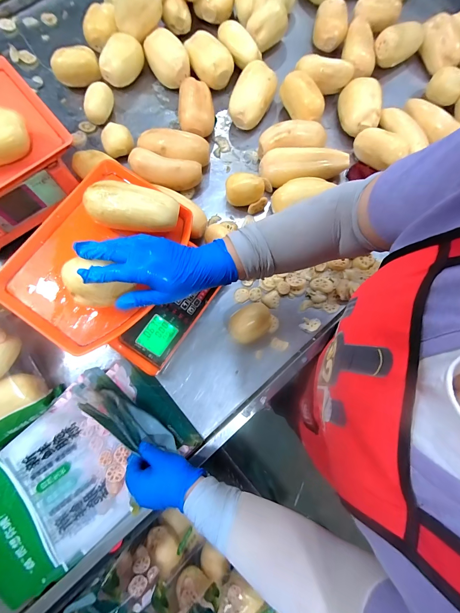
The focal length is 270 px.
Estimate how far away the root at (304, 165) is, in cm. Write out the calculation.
Edges: (259, 171), (349, 156)
Physical size ≈ 19.5 cm
Size in the image = sqrt((349 - 259)^2 + (171 - 156)^2) = 91 px
Depth = focal length * physical size / size in the image = 270 * 19.5 / 91 = 57.9 cm
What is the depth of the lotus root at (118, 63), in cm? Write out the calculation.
Edges: (121, 32), (121, 88)
Physical size ≈ 12.8 cm
Size in the image = 88 - 32 = 56 px
Depth = focal length * physical size / size in the image = 270 * 12.8 / 56 = 61.7 cm
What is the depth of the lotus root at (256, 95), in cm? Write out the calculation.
Edges: (266, 64), (235, 126)
Physical size ≈ 15.5 cm
Size in the image = sqrt((266 - 235)^2 + (126 - 64)^2) = 69 px
Depth = focal length * physical size / size in the image = 270 * 15.5 / 69 = 60.7 cm
